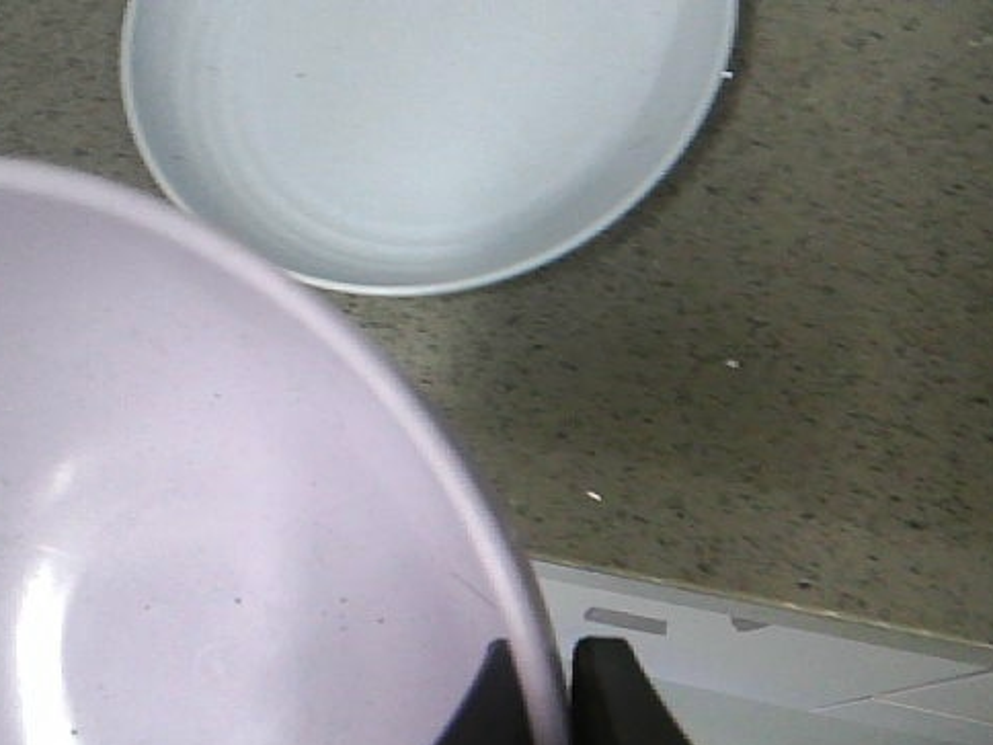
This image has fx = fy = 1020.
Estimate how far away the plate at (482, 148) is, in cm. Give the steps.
Physical size ≈ 19.5 cm
Endpoints: (140, 148), (686, 148)
Size in pixels = 686 − 140 = 546 px
Depth = focal length × physical size / size in pixels = 1020 × 19.5 / 546 = 36.4 cm
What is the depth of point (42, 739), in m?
0.16
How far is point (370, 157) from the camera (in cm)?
37.8
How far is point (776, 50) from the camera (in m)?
0.38
